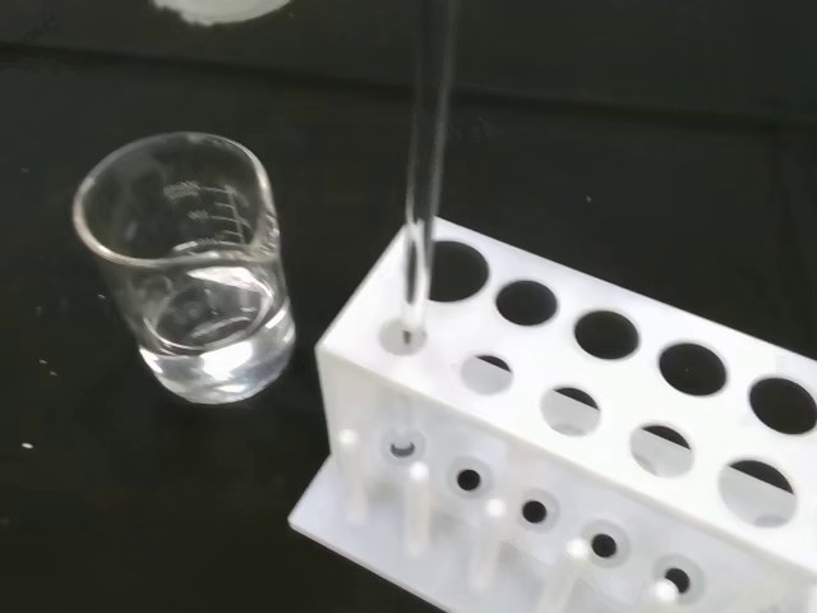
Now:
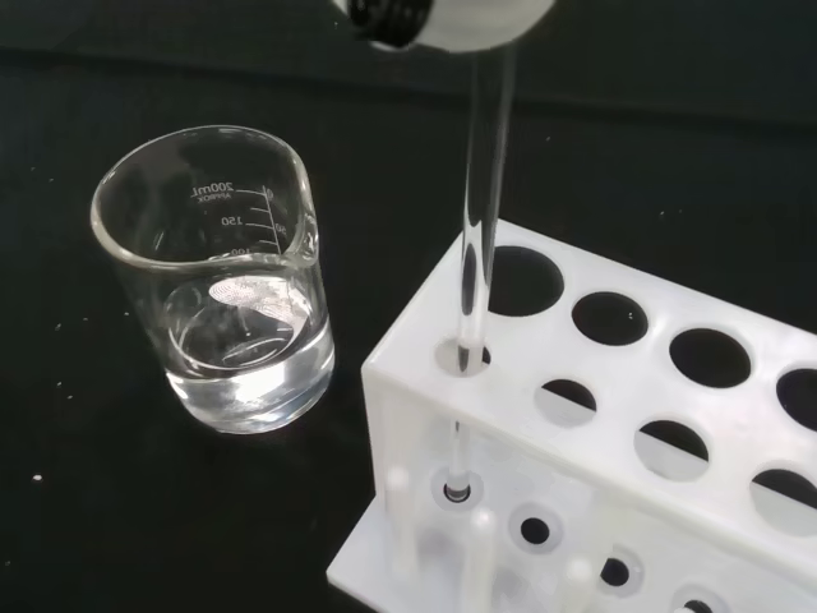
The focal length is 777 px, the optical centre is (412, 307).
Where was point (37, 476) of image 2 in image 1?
[27, 444]
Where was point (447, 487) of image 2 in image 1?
[393, 445]
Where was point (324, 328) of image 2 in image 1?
[285, 309]
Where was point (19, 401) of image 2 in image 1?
[6, 377]
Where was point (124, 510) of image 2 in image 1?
[108, 472]
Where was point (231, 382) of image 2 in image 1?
[200, 358]
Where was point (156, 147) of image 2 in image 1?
[129, 151]
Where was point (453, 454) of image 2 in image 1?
[398, 417]
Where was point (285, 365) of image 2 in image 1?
[249, 343]
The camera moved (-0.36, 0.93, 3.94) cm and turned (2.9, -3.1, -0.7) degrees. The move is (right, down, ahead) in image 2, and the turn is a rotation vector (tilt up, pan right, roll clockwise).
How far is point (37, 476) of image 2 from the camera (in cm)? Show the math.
In image 1: (27, 444)
Lens distortion: small
Without the rotation = (27, 444) rotated by (-2.9, 3.1, 0.7) degrees = (73, 477)
Parallax in x = 73 - 37 = 36 px
Pixels from centre = 73 - 412 = -339 px
Depth = (focal length · move right - pixels from centre · move ahead) / parallax = (777 · (-0.36) - (-339) · 3.94) / 36 = (-279.72 - (-1335.66)) / 36 = 1055.94 / 36 = 29.3 cm
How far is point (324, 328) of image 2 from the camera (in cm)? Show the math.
In image 1: (285, 309)
Lens distortion: small
Without the rotation = (285, 309) rotated by (-2.9, 3.1, 0.7) degrees = (327, 347)
Parallax in y = 347 - 328 = 19 px
Pixels from centre = 347 - 307 = 40 px
Depth = (focal length · move down - pixels from centre · move ahead) / parallax = (777 · 0.93 - 40 · 3.94) / 19 = (722.61 - 157.6) / 19 = 565.01 / 19 = 29.7 cm
